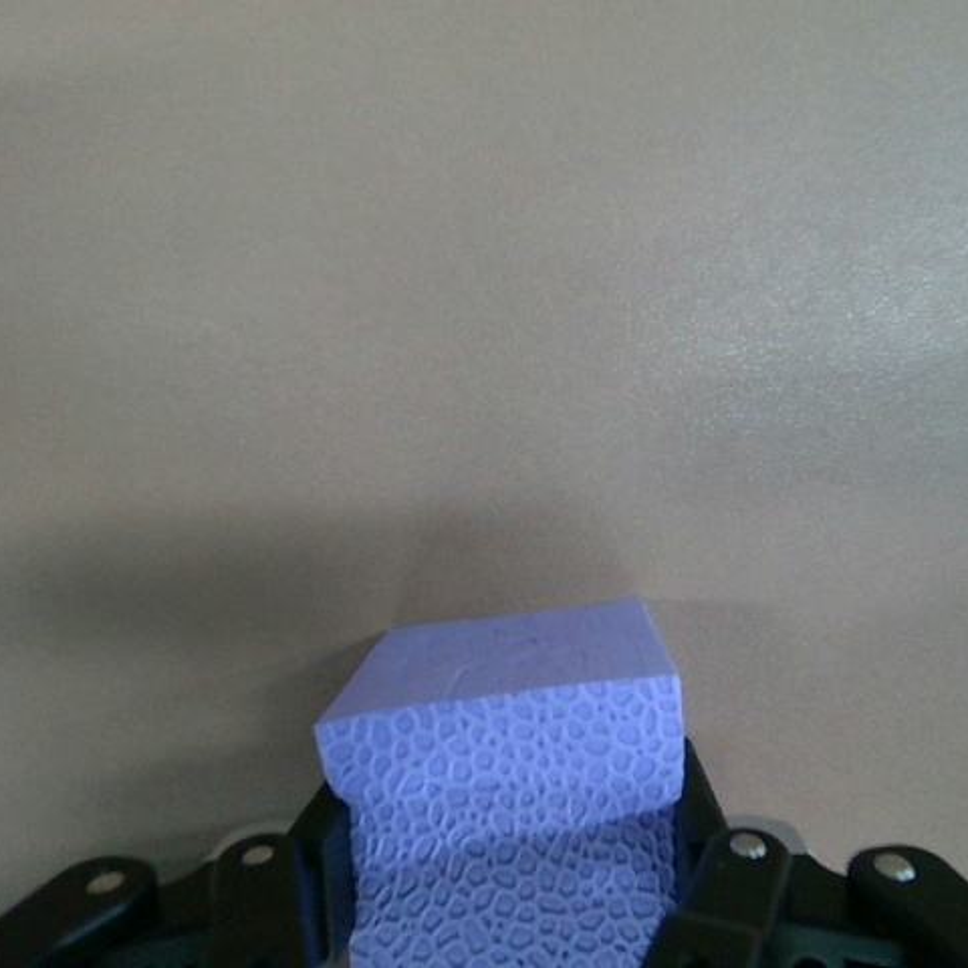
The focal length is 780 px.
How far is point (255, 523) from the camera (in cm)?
18.1
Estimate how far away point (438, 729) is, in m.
0.122
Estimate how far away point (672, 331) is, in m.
0.180
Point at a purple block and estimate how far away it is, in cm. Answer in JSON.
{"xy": [503, 755], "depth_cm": 12.3}
